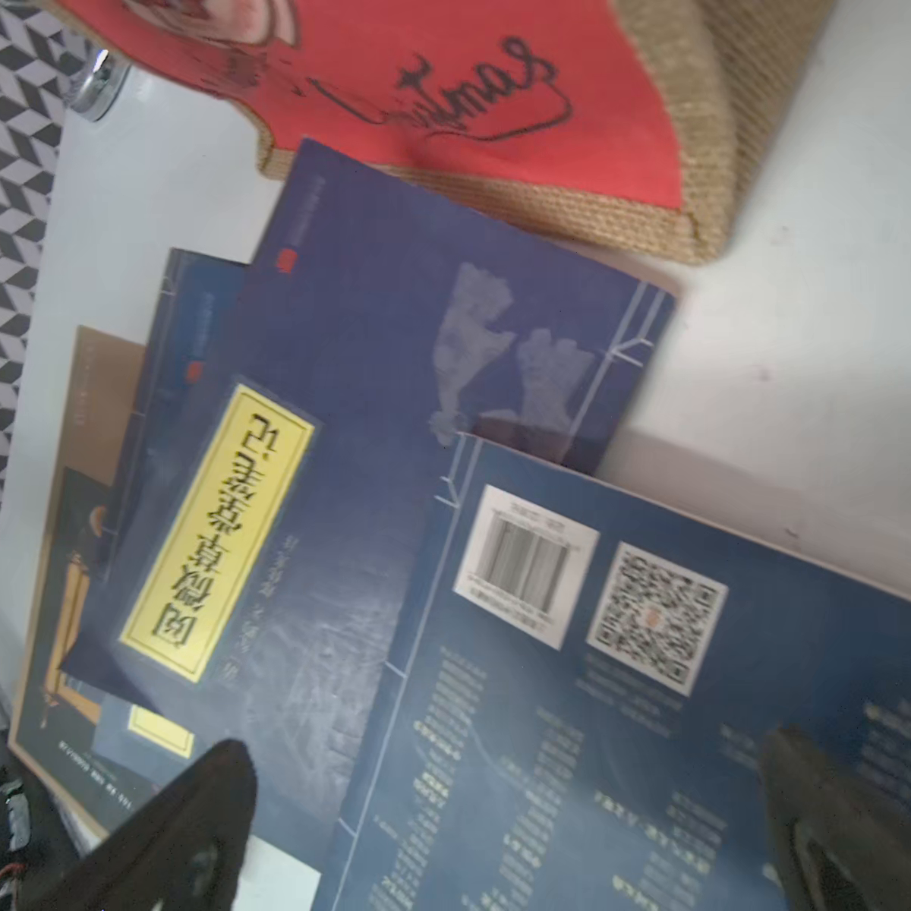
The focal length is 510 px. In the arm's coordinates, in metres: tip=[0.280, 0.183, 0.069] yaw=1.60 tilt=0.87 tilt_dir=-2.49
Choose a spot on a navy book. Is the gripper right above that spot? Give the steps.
Navy book: pixel (611, 640)
Spot straight below the gripper: (539, 721)
Offset right in the image ≈ 0.018 m
Offset up in the image ≈ 0.018 m
Image right, in the arm's axes = (cos(yaw), sin(yaw)) = (cos(1.60), sin(1.60)) = (-0.029, 1.000)
Image up, in the arm's axes = (-sin(yaw), cos(yaw)) = (-1.000, -0.029)
Move = offset right × image right + offset up × image up = 0.018 × (-0.029, 1.000) + 0.018 × (-1.000, -0.029) = (-0.019, 0.017) m
Target = tip + move = (0.280, 0.183) + (-0.019, 0.017) = (0.261, 0.200) m
Distance to move = √((-0.019)² + 0.017²) = 0.025 m
Lined up (within 0.02 m)? 0.025 ≥ 0.02, so no
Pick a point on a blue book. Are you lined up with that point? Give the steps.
Blue book: pixel (414, 324)
Spot straight below the gripper: (539, 721)
Offset right in the image ≈ -0.036 m
Offset up in the image ≈ 0.103 m
Image right, in the arm's axes = (cos(yaw), sin(yaw)) = (cos(1.60), sin(1.60)) = (-0.029, 1.000)
Image up, in the arm's axes = (-sin(yaw), cos(yaw)) = (-1.000, -0.029)
Move = offset right × image right + offset up × image up = -0.036 × (-0.029, 1.000) + 0.103 × (-1.000, -0.029) = (-0.102, -0.039) m
Target = tip + move = (0.280, 0.183) + (-0.102, -0.039) = (0.178, 0.144) m
Distance to move = √((-0.102)² + (-0.039)²) = 0.109 m
Lined up (within 0.02 m)? 0.109 ≥ 0.02, so no
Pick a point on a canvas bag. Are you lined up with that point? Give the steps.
Canvas bag: pixel (591, 118)
Spot straight below the gripper: (539, 721)
Offset right in the image ≈ 0.025 m
Offset up in the image ≈ 0.131 m
Image right, in the arm's axes = (cos(yaw), sin(yaw)) = (cos(1.60), sin(1.60)) = (-0.029, 1.000)
Image up, in the arm's axes = (-sin(yaw), cos(yaw)) = (-1.000, -0.029)
Move = offset right × image right + offset up × image up = 0.025 × (-0.029, 1.000) + 0.131 × (-1.000, -0.029) = (-0.132, 0.021) m
Target = tip + move = (0.280, 0.183) + (-0.132, 0.021) = (0.148, 0.204) m
Distance to move = √((-0.132)² + 0.021²) = 0.134 m
Lined up (within 0.02 m)? 0.134 ≥ 0.02, so no
